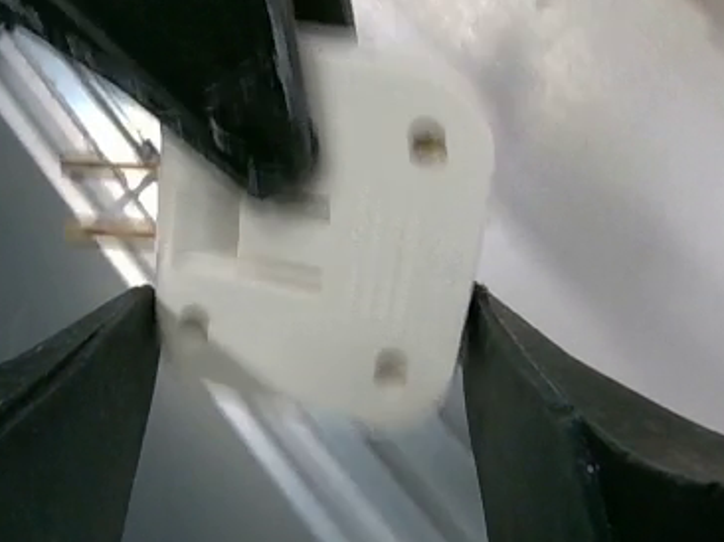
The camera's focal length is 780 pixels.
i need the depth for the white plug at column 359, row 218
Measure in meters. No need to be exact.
0.13 meters

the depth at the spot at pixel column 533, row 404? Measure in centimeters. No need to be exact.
10 centimeters

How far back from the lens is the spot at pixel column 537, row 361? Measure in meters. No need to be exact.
0.11 meters

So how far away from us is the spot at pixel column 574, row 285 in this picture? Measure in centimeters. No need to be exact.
31 centimeters

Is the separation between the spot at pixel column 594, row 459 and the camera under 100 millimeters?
Yes

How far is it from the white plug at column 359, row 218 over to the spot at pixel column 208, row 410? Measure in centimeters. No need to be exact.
22 centimeters

